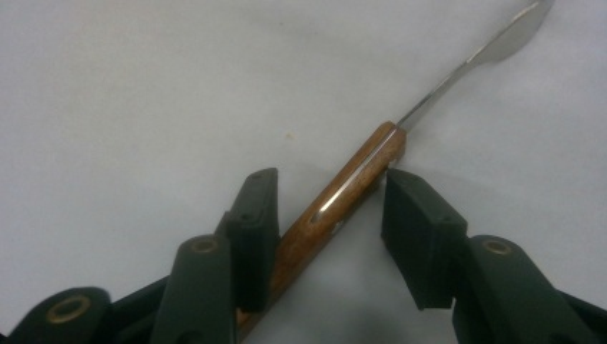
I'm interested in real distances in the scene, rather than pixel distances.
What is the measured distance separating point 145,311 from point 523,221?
11.6 centimetres

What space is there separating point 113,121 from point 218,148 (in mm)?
47

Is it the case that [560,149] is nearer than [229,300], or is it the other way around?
[229,300]

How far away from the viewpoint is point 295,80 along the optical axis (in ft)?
0.406

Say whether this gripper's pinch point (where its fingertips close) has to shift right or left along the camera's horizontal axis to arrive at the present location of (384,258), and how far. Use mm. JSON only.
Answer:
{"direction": "right", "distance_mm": 20}

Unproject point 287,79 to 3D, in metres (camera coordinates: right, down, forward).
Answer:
(-0.006, -0.037, 0.124)

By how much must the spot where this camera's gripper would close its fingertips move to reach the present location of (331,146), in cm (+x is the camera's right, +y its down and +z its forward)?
(0.2, -1.6, 0.5)

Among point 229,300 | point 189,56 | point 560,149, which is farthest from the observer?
point 189,56

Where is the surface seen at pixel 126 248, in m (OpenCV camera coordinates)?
(-0.067, 0.029, 0.118)

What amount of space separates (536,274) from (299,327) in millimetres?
75

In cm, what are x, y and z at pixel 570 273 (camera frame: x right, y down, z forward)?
(8.8, 3.3, 10.1)

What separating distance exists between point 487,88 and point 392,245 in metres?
0.073

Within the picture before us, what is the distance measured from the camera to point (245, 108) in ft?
0.406

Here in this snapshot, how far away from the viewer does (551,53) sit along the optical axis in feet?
0.379

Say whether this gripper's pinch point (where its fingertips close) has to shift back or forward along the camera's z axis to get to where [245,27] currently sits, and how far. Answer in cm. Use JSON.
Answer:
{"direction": "forward", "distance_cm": 1.8}

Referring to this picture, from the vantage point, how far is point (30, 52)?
0.139 meters

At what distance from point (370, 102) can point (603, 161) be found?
0.082 metres

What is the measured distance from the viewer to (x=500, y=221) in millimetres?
107

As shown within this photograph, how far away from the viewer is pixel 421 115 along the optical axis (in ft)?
0.379

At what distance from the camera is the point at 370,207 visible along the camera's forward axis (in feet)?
0.368

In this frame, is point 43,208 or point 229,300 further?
point 43,208

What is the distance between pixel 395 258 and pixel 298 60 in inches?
3.30

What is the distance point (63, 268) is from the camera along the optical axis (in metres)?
0.119

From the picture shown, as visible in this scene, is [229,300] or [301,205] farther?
[301,205]

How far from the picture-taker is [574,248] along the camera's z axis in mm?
103

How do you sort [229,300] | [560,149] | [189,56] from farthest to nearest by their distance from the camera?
[189,56]
[560,149]
[229,300]

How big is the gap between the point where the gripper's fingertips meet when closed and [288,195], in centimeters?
1.5
